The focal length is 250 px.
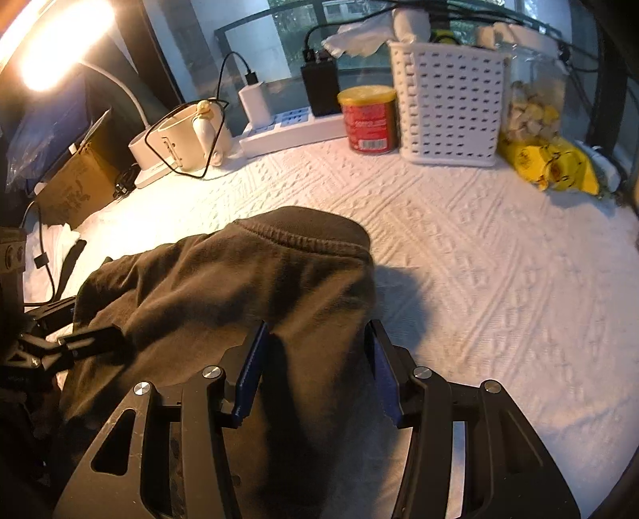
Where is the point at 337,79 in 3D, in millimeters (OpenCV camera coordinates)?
(22, -196, 215)

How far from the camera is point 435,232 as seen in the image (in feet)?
0.505

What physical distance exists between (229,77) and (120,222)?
275 mm

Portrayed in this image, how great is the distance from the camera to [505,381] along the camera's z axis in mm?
88

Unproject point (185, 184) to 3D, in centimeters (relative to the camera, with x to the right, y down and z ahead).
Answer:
(-17.4, -10.1, 28.3)

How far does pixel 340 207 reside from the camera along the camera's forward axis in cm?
18.8

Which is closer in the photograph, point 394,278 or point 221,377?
point 221,377

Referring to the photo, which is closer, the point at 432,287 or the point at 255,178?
the point at 432,287

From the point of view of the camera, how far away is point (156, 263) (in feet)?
0.514

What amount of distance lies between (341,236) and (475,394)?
95 millimetres

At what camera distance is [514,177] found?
165 mm

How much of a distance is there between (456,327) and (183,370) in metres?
0.151

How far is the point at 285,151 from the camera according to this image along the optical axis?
26.7 centimetres

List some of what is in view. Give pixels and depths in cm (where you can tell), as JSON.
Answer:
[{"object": "red can", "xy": [369, 119], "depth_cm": 19.7}, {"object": "glowing lamp", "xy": [60, 48]}, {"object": "white power strip", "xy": [288, 133], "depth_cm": 25.6}, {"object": "dim window", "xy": [295, 20]}]

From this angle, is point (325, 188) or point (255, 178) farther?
point (255, 178)

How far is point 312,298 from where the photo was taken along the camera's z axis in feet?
0.380

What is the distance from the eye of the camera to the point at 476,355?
0.335 feet

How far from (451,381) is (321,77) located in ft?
0.947
